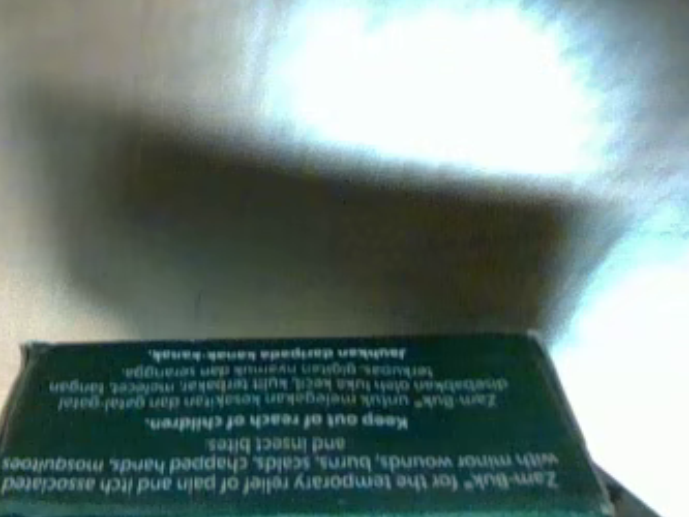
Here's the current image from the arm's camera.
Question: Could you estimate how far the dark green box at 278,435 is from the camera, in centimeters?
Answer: Approximately 6.2 cm

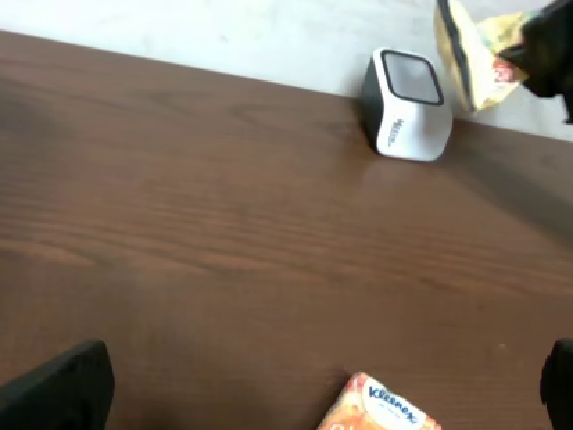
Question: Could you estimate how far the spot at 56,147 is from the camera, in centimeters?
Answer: Approximately 38.6 cm

